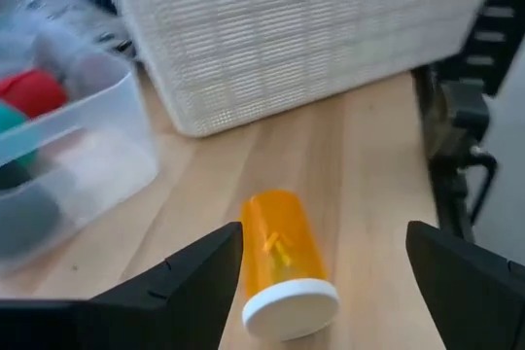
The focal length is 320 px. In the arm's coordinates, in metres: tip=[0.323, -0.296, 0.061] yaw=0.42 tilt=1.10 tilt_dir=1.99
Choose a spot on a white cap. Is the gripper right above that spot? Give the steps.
White cap: pixel (290, 305)
Going straight down, the gripper lands at: (321, 280)
Gap right in the image ≈ -0.014 m
Gap up in the image ≈ -0.009 m
Image right, in the arm's axes = (cos(yaw), sin(yaw)) = (cos(0.42), sin(0.42)) = (0.913, 0.408)
Image up, in the arm's axes = (-sin(yaw), cos(yaw)) = (-0.408, 0.913)
Move = gap right · image right + gap up · image up = -0.014 · (0.913, 0.408) + (-0.009) · (-0.408, 0.913) = (-0.009, -0.014) m
New position = tip + move = (0.323, -0.296) + (-0.009, -0.014) = (0.314, -0.310) m
Distance to move = √((-0.009)² + (-0.014)²) = 0.017 m
Lined up (within 0.02 m)? 0.017 < 0.02, so yes
